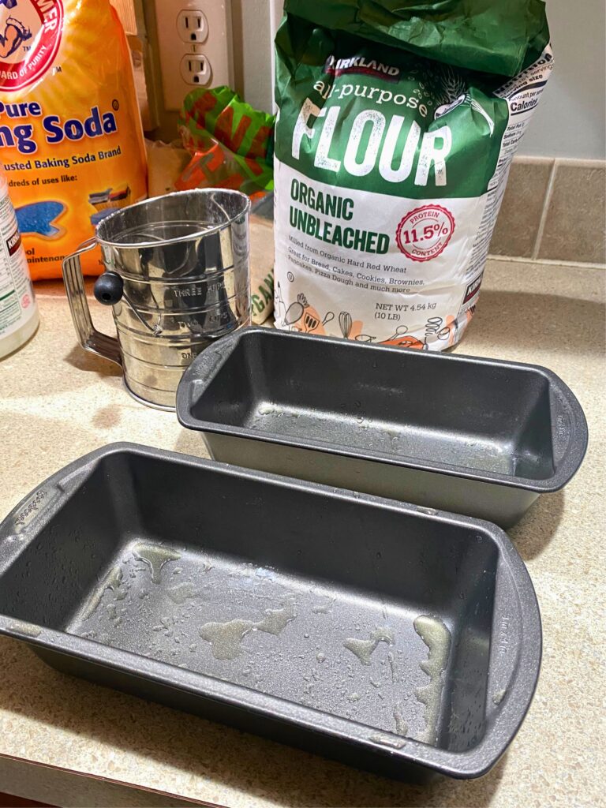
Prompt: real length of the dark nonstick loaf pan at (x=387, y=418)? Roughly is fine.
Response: 0.25 meters

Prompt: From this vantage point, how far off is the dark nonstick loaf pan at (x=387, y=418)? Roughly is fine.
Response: 0.61 meters

